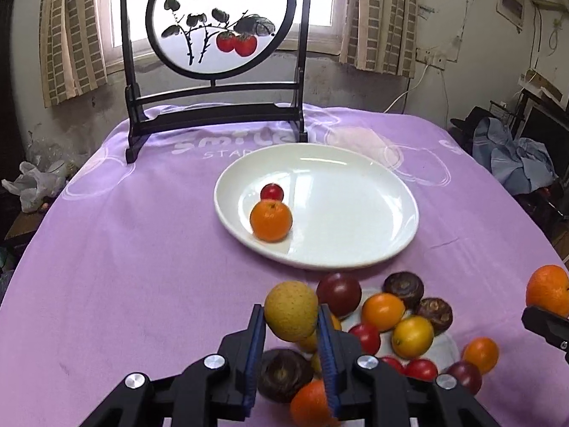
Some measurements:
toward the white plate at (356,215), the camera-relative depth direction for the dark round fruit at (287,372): farther
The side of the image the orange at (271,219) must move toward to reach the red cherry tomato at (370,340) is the right.
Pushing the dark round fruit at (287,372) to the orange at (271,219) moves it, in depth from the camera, farther
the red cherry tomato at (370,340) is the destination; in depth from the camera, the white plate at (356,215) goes closer
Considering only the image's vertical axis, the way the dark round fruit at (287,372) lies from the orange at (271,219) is down.
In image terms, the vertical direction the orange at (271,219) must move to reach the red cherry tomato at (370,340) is down.
